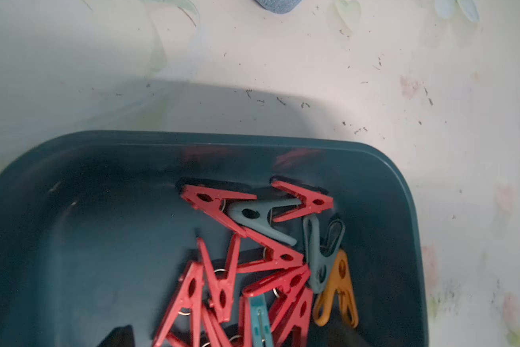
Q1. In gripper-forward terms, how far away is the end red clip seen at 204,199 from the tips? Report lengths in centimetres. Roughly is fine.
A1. 10

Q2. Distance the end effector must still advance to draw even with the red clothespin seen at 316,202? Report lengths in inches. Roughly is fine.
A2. 5

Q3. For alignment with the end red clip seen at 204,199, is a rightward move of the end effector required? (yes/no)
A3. no

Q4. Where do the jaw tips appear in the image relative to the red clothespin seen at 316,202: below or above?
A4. below

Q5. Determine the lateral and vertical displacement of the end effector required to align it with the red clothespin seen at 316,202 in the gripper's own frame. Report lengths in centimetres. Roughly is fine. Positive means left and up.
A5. (-7, -3)

